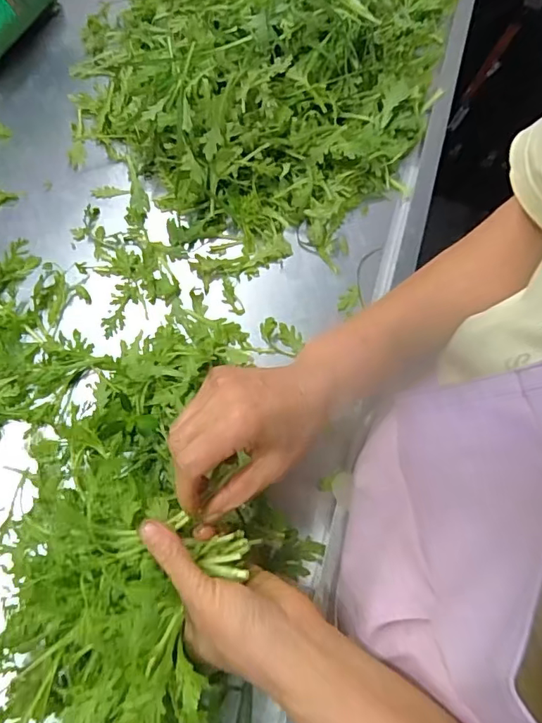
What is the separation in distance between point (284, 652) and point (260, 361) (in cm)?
23.4

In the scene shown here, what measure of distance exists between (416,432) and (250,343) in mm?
233

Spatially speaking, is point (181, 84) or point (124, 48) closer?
point (181, 84)

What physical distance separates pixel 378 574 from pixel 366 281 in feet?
0.87

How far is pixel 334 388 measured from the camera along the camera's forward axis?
34.3cm

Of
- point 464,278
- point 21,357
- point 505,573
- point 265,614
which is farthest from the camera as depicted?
point 21,357

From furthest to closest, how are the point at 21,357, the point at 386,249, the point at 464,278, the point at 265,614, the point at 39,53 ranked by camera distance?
the point at 39,53 > the point at 386,249 > the point at 21,357 > the point at 464,278 > the point at 265,614

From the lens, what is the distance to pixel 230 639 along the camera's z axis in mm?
289

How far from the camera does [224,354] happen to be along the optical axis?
0.45 metres

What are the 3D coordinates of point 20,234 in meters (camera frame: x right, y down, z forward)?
(-0.266, -0.136, 0.488)

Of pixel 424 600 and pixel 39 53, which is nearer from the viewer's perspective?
pixel 424 600

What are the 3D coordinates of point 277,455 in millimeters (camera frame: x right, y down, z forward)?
(1, 57, 331)

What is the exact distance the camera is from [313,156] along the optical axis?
0.51 meters

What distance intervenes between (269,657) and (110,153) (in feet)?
1.61

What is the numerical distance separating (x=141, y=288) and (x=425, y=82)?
0.39 metres

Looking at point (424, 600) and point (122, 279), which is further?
point (122, 279)

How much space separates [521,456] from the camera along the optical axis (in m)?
0.20

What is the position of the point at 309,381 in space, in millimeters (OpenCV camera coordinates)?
(23, 11, 347)

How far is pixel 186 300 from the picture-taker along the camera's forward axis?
47.4cm

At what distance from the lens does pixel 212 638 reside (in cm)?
29.6

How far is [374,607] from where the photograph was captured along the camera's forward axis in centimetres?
32.2

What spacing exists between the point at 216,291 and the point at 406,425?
26.8 cm

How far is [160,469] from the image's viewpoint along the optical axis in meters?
0.42
